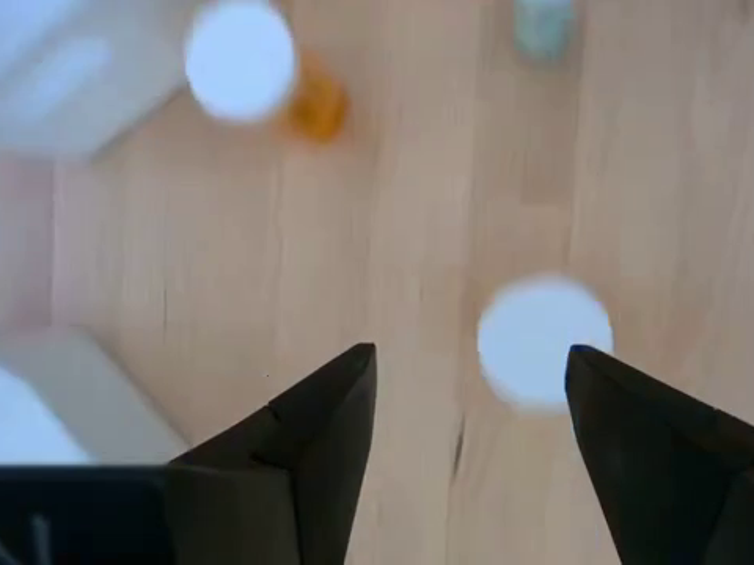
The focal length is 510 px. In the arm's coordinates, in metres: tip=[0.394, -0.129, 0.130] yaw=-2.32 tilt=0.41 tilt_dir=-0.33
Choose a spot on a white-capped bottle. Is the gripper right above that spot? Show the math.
White-capped bottle: at (542, 339)
Spot straight below the gripper: (488, 347)
Error right in the picture ≈ 0.019 m
Error up in the picture ≈ 0.003 m
Picture right, in the arm's axes = (cos(yaw), sin(yaw)) = (cos(-2.32), sin(-2.32)) = (-0.681, -0.732)
Picture up, in the arm's axes = (-sin(yaw), cos(yaw)) = (0.732, -0.681)
Move = error right × picture right + error up × picture up = 0.019 × (-0.681, -0.732) + 0.003 × (0.732, -0.681) = (-0.011, -0.016) m
Goal = tip + move = (0.394, -0.129) + (-0.011, -0.016) = (0.383, -0.145) m
Distance to move = √((-0.011)² + (-0.016)²) = 0.019 m
Lined up (within 0.02 m)? 0.019 < 0.02, so yes
